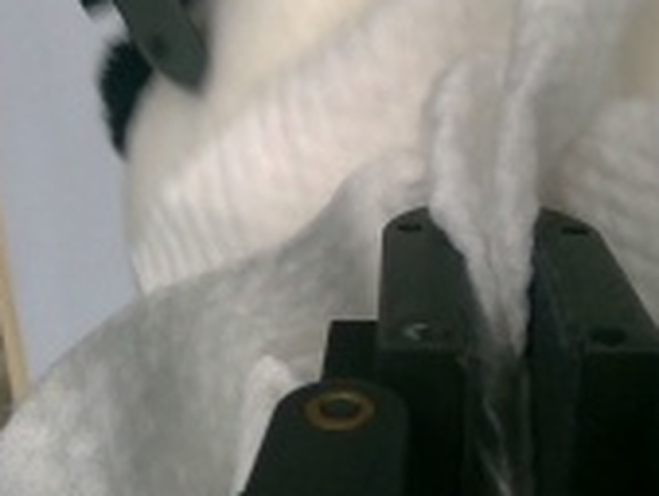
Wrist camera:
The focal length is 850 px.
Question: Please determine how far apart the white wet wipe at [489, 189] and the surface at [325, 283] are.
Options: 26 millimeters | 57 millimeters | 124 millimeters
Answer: 26 millimeters

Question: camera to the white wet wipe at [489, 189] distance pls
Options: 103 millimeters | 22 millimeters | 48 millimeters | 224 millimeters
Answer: 103 millimeters

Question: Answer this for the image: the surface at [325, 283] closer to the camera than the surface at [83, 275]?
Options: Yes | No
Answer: Yes

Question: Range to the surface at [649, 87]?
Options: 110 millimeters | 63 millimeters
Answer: 110 millimeters

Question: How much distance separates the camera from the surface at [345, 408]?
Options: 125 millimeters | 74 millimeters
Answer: 74 millimeters

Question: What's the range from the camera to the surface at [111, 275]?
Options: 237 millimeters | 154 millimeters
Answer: 237 millimeters

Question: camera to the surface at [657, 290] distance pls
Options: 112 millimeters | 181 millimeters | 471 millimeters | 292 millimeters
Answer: 112 millimeters

